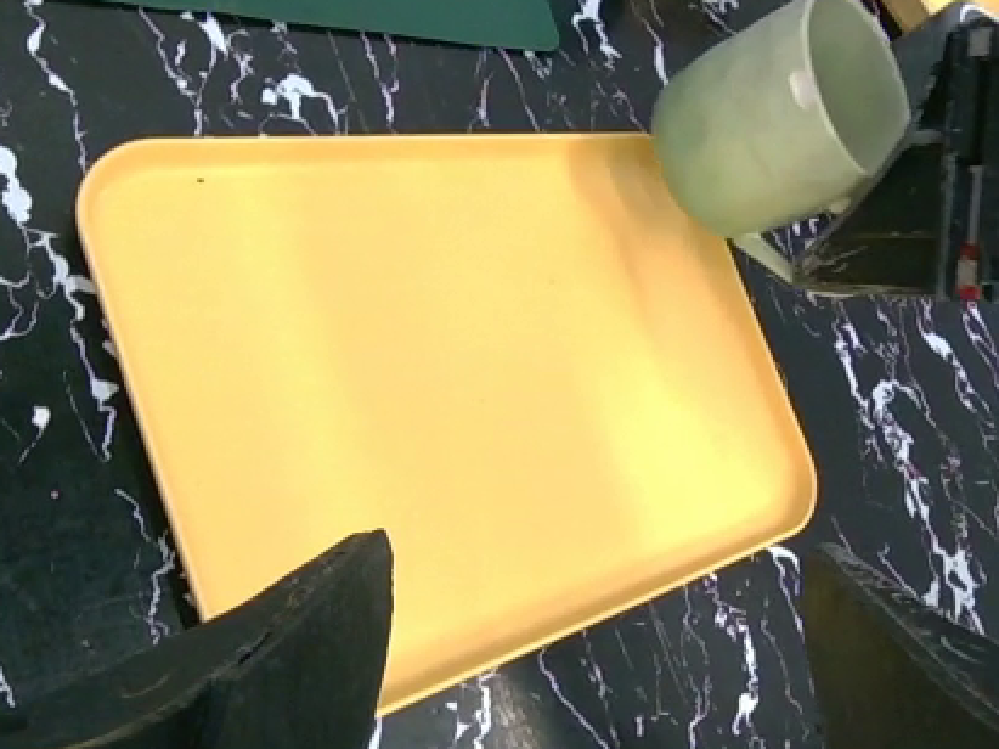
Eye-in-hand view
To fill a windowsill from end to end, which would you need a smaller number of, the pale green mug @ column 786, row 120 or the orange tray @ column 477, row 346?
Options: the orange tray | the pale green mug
the orange tray

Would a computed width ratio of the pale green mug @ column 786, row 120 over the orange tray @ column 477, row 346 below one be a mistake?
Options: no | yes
no

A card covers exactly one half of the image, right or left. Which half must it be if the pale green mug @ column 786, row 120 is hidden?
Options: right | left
right

